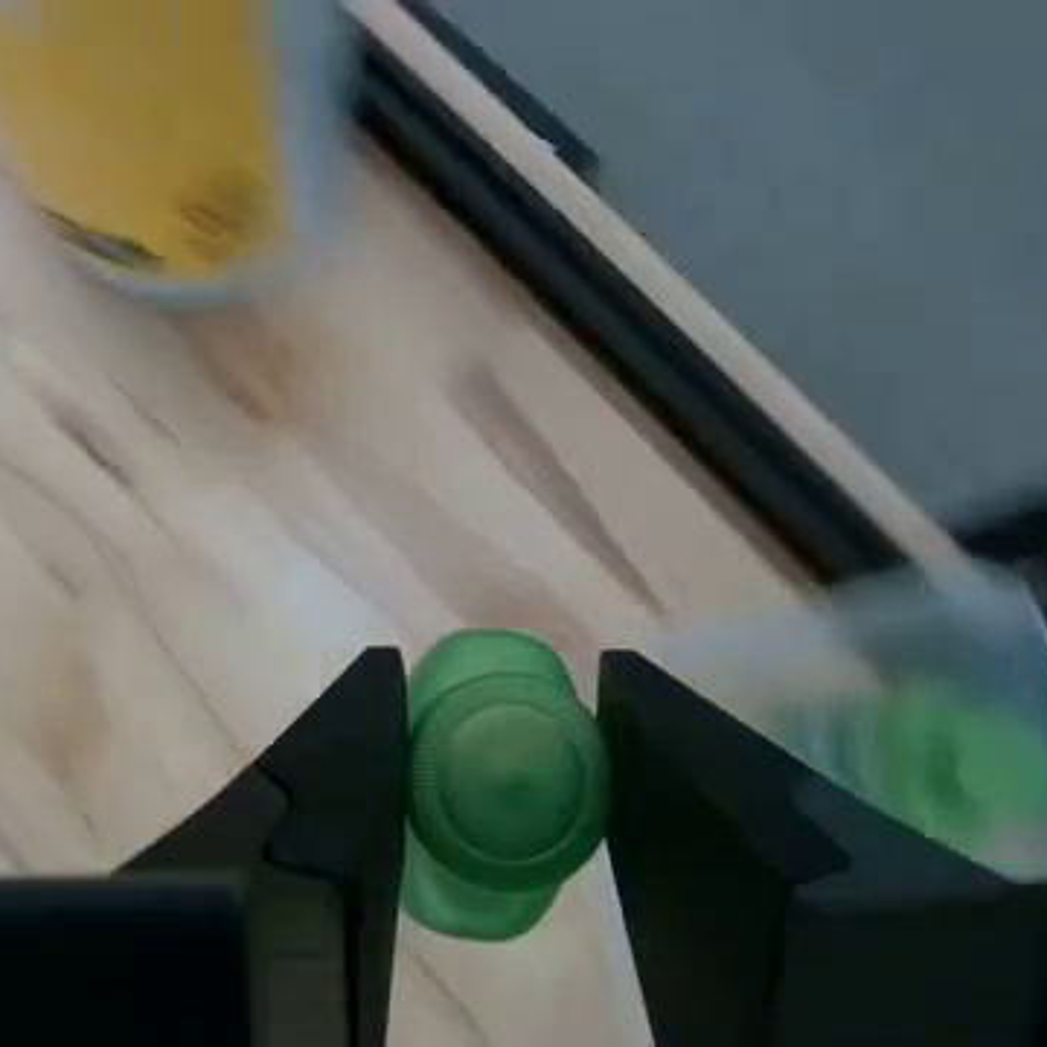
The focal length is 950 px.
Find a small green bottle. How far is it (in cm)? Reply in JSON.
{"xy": [507, 809], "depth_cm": 8.7}
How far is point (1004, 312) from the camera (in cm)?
129.6
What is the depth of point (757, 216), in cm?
131.2
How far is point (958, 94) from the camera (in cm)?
137.7
